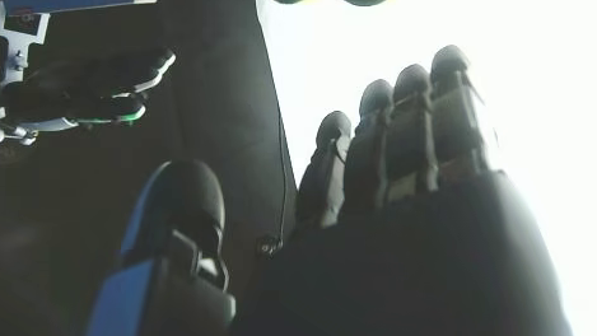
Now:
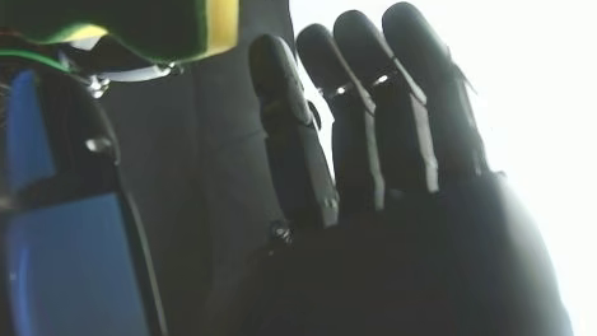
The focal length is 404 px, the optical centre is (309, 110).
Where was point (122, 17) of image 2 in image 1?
moved
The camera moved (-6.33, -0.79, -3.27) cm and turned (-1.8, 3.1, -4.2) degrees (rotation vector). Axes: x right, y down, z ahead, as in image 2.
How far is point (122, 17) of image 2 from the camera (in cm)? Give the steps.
Match in image 1: it moved, so can't triangulate
Depth ≈ 14.9 cm
